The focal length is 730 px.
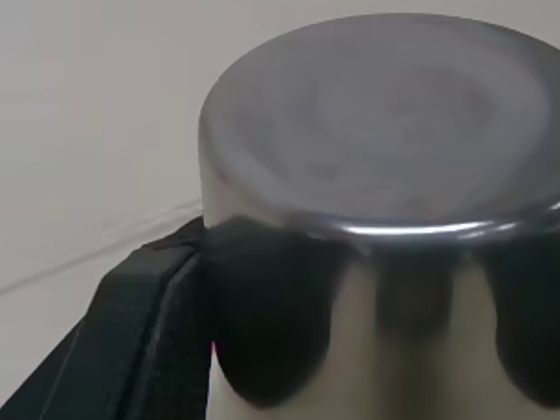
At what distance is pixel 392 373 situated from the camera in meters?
0.076

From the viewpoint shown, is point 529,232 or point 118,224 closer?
point 529,232

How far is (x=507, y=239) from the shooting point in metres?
0.068

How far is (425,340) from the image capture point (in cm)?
7.3

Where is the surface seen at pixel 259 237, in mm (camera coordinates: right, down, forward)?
(-2, 3, 75)

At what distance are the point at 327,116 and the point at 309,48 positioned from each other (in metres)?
0.019

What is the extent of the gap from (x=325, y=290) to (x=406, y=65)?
0.038m

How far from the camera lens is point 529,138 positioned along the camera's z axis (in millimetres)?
79

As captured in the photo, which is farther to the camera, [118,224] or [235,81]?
[118,224]

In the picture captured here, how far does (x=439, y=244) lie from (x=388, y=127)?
2.0 centimetres

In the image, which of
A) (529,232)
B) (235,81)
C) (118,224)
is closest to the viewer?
(529,232)

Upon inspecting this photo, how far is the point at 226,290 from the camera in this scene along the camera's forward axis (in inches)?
3.34

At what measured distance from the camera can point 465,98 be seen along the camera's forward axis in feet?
0.289

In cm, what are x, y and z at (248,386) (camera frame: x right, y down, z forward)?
(-0.4, 2.2, 9.0)

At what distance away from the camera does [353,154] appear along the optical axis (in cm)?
7.9

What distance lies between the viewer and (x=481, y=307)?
0.071 meters

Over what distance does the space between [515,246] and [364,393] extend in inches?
0.92

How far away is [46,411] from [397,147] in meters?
0.044

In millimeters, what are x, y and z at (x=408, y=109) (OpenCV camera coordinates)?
(16, -12, 87)

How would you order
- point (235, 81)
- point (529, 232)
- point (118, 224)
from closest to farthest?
1. point (529, 232)
2. point (235, 81)
3. point (118, 224)

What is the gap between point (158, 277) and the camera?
8.1 cm

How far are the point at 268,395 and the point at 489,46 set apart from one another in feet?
0.182
